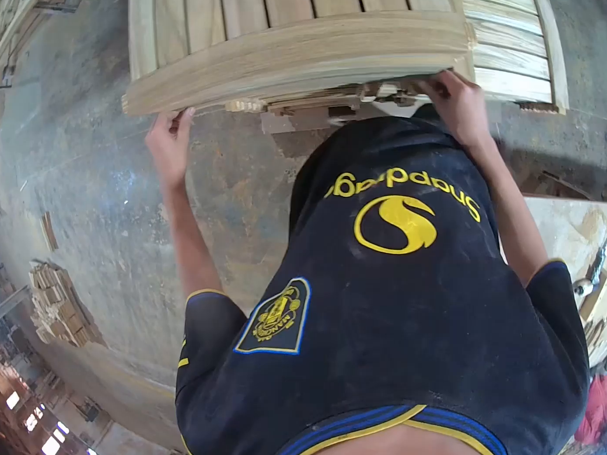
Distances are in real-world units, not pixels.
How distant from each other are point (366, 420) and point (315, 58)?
1.012 ft

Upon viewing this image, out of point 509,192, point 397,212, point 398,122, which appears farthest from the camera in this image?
point 398,122

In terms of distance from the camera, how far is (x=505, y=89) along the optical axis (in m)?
0.36

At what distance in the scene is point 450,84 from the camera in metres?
0.29

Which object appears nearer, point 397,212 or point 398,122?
point 397,212

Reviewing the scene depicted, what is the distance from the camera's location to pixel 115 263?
199.2cm

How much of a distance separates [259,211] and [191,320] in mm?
1267

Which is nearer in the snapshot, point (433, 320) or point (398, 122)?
point (433, 320)

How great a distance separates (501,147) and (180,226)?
156.3 centimetres

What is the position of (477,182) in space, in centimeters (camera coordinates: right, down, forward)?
(23.9, -6.0, 31.0)

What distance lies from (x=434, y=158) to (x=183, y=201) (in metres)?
0.38

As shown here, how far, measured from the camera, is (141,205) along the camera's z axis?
171.3 centimetres

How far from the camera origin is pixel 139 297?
2.09m

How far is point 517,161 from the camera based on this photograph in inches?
44.55

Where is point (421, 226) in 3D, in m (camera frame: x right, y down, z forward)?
(0.102, 0.000, 0.217)

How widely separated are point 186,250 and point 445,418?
412mm

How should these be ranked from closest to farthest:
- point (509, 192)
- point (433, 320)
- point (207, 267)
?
point (433, 320)
point (509, 192)
point (207, 267)

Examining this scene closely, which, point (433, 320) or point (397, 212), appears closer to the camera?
point (433, 320)

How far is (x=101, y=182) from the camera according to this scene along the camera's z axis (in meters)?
1.72

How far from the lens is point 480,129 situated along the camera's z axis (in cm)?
29.8

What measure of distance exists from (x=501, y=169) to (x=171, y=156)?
0.51 metres

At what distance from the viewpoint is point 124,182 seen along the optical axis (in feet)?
5.60

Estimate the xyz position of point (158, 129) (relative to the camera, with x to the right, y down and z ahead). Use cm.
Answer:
(-23.7, -16.0, 37.3)
